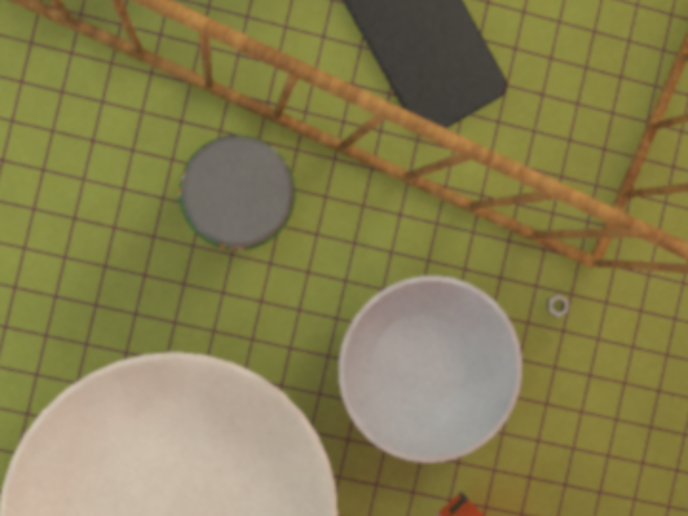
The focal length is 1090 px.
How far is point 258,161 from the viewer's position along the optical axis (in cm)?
55.9

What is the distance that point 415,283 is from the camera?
0.670 meters

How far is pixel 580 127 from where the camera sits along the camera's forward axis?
71.7cm

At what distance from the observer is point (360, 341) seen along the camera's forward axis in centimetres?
68.6

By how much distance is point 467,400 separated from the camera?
2.295ft

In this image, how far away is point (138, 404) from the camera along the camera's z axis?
0.677 m

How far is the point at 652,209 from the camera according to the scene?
0.723 metres

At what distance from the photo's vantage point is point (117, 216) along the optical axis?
685 millimetres

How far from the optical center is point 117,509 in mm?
684
